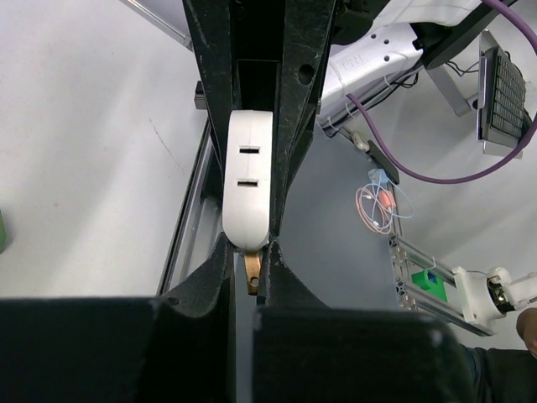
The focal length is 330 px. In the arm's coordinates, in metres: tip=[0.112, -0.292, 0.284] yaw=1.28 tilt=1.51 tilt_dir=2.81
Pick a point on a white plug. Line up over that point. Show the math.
White plug: at (248, 159)
Where the gripper would land: (99, 344)
Gap right in the image ~ -0.028 m, after correcting for the viewing angle (in raw pixels, the point is right of the landing spot)
Gap up in the image ~ 0.009 m
Image right, in the arm's axes = (cos(yaw), sin(yaw)) = (cos(1.28), sin(1.28)) = (0.287, 0.958)
Image up, in the arm's axes = (-sin(yaw), cos(yaw)) = (-0.958, 0.287)
Move = gap right * image right + gap up * image up = -0.028 * (0.287, 0.958) + 0.009 * (-0.958, 0.287) = (-0.017, -0.024) m
Target = tip + move = (0.112, -0.292) + (-0.017, -0.024) = (0.095, -0.316) m
Distance to move = sqrt((-0.017)**2 + (-0.024)**2) = 0.029 m
Lined up to begin with (within 0.02 m)? 0.029 >= 0.02, so no
